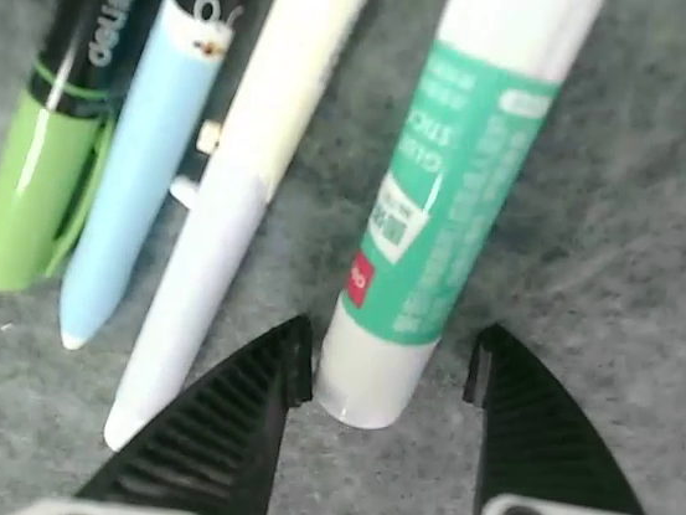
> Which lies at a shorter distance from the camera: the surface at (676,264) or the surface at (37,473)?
surface at (676,264)
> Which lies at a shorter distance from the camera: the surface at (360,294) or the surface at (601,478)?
surface at (601,478)
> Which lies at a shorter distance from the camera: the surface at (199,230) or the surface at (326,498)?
surface at (199,230)
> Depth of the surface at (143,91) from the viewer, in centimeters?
9.2
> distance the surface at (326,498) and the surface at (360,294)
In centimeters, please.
7.4
